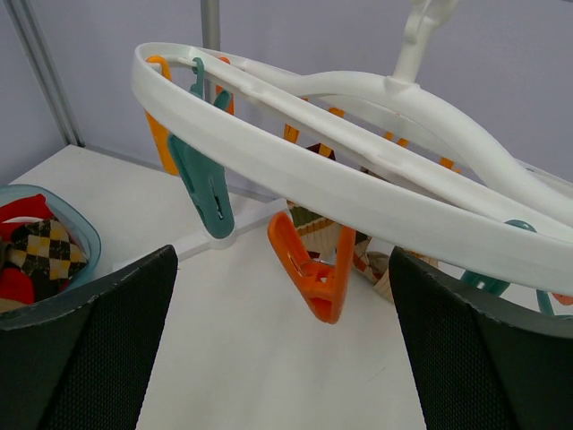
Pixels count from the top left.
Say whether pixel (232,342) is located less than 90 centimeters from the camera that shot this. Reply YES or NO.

YES

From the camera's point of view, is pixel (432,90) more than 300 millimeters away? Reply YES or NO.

YES

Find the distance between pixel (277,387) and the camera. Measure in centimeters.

44.8 centimeters

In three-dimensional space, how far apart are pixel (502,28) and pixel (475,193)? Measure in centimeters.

39.5 centimeters

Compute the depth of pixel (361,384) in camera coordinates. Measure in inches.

18.0 inches

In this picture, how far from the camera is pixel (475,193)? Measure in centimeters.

14.8 centimeters

